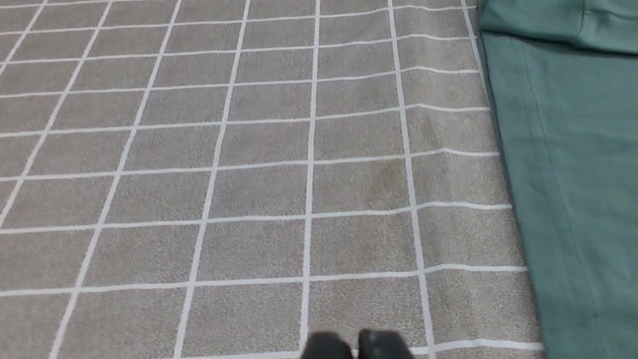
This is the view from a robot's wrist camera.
Seen from the camera, the spot at pixel [344, 295] lies at a depth of 31.4 centimetres.
In the real scene, the spot at pixel [483, 201] and the spot at pixel [215, 31] are separated by 23.4 centimetres, point to point.
Seen from the camera, the spot at pixel [596, 93] lies further off than the spot at pixel [483, 201] by about 5.9 centimetres.
From the viewpoint of this photo, the spot at pixel [37, 76] is 47.6 centimetres away.
